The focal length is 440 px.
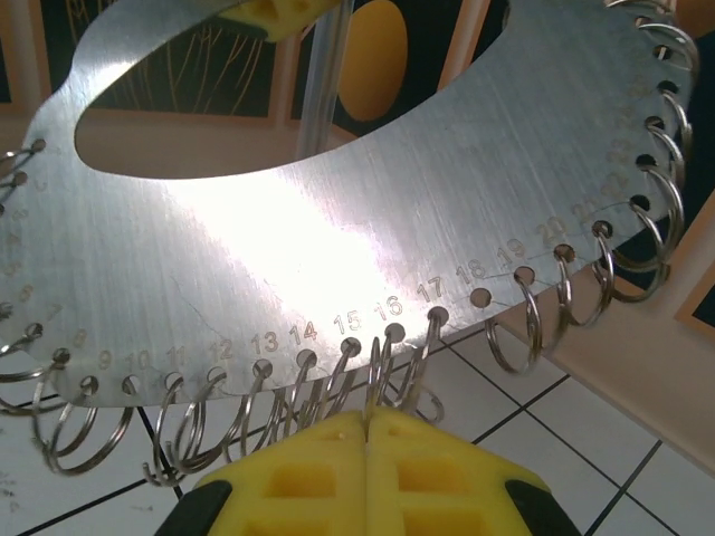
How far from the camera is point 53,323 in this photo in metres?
0.096

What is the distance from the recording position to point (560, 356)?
530mm

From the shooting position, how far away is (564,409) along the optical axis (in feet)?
1.440

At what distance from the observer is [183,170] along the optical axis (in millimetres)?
698

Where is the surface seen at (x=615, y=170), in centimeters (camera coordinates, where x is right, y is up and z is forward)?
(5.6, 2.2, 9.5)

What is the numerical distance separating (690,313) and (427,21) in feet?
1.581

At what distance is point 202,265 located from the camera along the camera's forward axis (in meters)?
0.097

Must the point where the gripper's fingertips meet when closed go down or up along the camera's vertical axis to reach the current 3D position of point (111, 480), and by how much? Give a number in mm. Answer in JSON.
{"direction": "down", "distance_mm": 101}

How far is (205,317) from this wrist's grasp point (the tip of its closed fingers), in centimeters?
4.3

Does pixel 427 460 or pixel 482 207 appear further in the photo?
pixel 482 207

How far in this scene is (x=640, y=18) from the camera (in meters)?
0.099

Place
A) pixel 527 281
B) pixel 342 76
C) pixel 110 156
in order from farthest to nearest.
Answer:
pixel 342 76
pixel 110 156
pixel 527 281

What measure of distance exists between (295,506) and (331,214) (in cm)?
6.0

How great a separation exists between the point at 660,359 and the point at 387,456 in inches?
19.46

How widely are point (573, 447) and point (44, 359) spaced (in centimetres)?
42.5

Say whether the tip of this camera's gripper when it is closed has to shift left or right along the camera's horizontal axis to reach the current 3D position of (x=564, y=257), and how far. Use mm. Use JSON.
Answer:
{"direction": "right", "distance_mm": 41}

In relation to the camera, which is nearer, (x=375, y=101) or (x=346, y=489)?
(x=346, y=489)

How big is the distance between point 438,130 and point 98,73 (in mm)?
91

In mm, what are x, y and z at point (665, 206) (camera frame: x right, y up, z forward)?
(65, 14, 92)

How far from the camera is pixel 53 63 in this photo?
0.534m

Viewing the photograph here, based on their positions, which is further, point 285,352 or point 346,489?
point 285,352

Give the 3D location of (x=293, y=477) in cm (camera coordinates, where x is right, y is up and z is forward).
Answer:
(-1.0, -3.3, 7.1)

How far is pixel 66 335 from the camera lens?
0.314ft

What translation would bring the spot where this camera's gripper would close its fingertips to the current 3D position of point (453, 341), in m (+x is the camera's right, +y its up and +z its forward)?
(0.106, -0.043, 0.405)

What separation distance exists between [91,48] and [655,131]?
0.141 meters

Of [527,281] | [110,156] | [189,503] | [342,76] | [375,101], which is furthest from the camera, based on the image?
[342,76]

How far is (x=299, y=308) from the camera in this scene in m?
0.094
